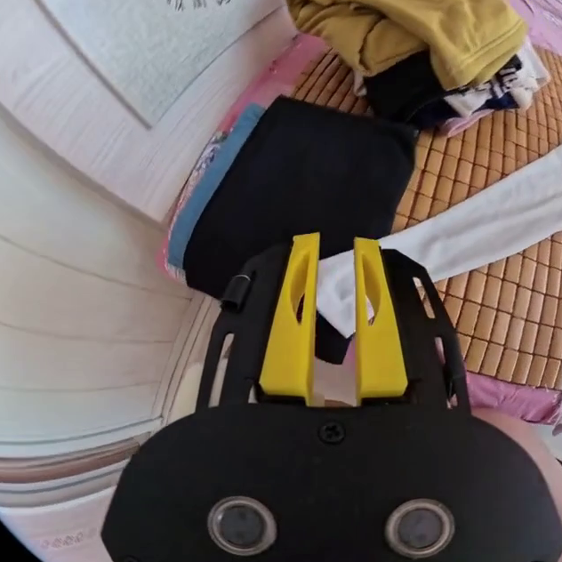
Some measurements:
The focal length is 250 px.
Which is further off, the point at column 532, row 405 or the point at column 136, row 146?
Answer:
The point at column 136, row 146
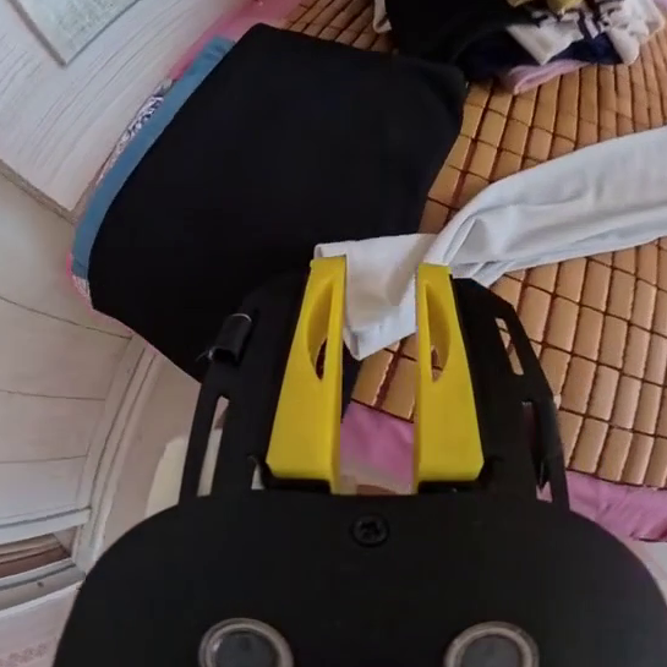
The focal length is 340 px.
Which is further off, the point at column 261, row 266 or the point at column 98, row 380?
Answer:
The point at column 98, row 380
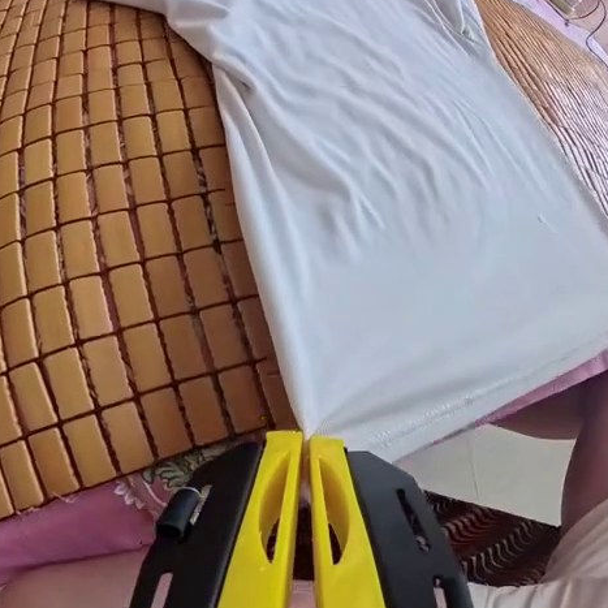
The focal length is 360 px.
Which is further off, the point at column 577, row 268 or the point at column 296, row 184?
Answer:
The point at column 577, row 268
